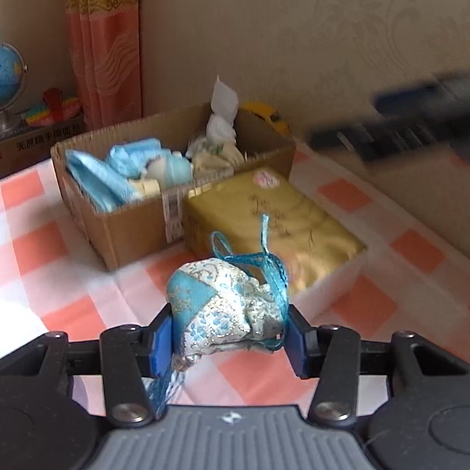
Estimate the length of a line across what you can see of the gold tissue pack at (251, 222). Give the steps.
Actual size ≈ 15.7 cm
Edges: (193, 189), (354, 280)
Size in the image = √((354 - 193)² + (280 - 189)²) = 185 px
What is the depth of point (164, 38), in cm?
69.8
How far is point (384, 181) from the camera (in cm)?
41.7
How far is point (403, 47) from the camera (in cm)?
31.7
